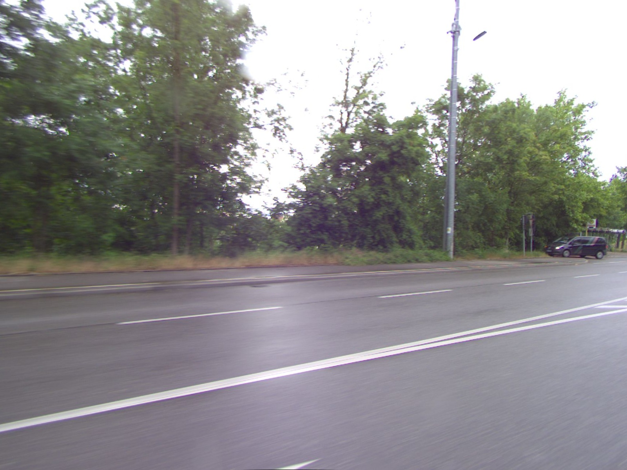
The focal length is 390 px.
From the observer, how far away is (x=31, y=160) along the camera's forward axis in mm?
10878

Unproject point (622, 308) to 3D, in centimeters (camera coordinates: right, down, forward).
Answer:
(659, 151, 863)

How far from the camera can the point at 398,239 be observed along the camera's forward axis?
22.5 meters

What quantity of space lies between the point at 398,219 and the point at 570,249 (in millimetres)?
22147

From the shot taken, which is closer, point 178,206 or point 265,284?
point 265,284

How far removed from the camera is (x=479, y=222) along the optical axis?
26717 mm

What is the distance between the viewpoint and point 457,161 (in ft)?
82.8

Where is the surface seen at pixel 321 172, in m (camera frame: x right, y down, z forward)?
(0.38, -2.88, 18.46)

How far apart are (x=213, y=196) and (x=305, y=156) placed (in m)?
8.06

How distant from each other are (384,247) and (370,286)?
1058 cm

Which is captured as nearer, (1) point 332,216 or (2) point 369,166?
(1) point 332,216

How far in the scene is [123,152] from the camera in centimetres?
1375

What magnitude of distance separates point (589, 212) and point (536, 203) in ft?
50.3

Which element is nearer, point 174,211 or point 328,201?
point 174,211

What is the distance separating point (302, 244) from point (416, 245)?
9270mm

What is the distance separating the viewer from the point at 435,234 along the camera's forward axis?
24.4 m

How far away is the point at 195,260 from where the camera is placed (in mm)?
13560

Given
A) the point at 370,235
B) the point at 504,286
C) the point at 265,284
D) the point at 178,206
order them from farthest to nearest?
the point at 370,235 > the point at 178,206 > the point at 504,286 > the point at 265,284

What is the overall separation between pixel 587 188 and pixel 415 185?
2888cm

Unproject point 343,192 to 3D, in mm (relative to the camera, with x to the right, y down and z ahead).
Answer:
(1466, -2012, 19260)

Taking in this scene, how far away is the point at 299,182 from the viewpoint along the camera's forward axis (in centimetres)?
1808

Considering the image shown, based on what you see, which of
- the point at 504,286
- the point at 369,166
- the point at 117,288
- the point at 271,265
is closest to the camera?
the point at 117,288

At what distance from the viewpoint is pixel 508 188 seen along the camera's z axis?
29748mm
